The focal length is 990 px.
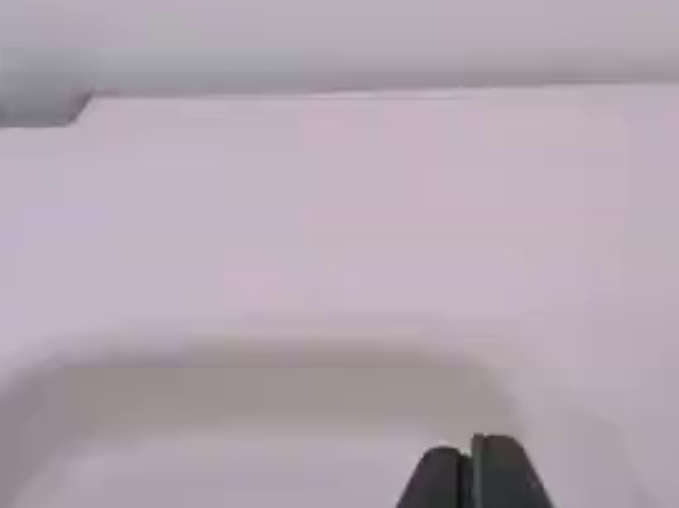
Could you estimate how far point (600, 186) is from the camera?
0.474 m

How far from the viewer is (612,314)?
40.1 cm

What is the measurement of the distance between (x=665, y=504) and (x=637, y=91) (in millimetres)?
291

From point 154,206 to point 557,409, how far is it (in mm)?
251

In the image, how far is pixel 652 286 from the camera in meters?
0.413

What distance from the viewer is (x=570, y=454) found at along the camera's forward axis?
0.299 metres

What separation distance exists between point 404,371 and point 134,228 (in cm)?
18.5

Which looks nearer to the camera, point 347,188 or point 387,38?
point 347,188

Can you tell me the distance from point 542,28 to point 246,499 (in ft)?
1.116

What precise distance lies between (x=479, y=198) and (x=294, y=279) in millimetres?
102

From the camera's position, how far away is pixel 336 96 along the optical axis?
0.572 metres

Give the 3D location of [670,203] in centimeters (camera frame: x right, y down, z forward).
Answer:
(15.9, -2.3, 45.7)

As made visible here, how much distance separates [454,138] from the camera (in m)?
0.524

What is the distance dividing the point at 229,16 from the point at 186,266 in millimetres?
189

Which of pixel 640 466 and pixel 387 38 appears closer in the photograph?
pixel 640 466

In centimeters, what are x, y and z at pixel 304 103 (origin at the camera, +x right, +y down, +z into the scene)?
(-1.9, -8.7, 56.9)

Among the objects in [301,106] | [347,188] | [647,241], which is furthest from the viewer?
[301,106]

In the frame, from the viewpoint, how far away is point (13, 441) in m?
0.349

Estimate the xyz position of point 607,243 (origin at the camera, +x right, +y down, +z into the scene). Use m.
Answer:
(0.122, -0.004, 0.437)

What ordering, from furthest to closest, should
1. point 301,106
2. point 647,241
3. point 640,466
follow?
point 301,106, point 647,241, point 640,466

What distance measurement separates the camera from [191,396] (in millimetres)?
363

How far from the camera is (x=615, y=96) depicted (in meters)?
0.545
